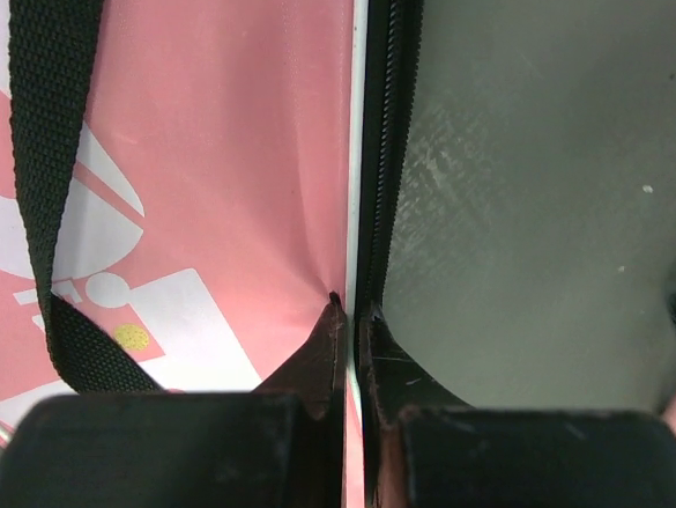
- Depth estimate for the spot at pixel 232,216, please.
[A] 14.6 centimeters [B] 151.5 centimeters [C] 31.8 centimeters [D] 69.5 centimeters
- [A] 14.6 centimeters
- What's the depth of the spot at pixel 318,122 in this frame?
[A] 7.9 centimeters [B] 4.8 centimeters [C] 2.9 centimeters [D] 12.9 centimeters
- [D] 12.9 centimeters
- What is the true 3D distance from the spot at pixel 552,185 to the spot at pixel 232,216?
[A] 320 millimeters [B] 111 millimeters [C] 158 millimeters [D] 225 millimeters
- [B] 111 millimeters
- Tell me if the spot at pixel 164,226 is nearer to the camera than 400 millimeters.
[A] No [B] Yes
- [B] Yes
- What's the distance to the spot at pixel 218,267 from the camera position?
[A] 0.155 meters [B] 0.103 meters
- [A] 0.155 meters
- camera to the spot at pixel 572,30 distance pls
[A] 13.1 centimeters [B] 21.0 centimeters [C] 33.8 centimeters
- [A] 13.1 centimeters
